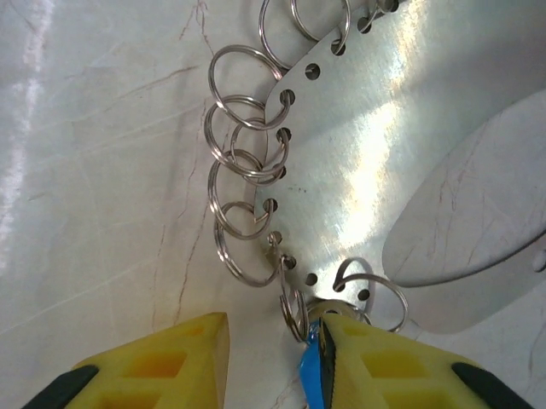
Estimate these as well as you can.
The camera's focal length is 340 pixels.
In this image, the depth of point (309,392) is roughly 10.2 cm.
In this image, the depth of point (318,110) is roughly 9.4 cm.
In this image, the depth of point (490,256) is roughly 12.0 cm.
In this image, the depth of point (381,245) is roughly 10.8 cm.
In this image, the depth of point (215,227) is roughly 9.3 cm.
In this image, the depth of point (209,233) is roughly 9.3 cm.
